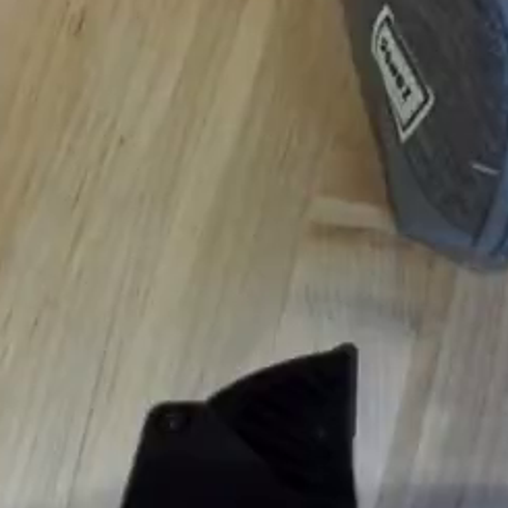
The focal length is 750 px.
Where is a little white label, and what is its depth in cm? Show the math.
Pixel: (407, 90)
Edge pixels: (383, 11), (418, 122)
Apparent size = sqrt((418 - 383)^2 + (122 - 11)^2) = 116 px
Real size: about 3.8 cm
Depth = focal length * real size / apparent size = 750 * 3.8 / 116 = 24.6 cm
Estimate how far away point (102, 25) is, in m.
0.281
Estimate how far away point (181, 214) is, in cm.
26.4
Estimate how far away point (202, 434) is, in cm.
15.8
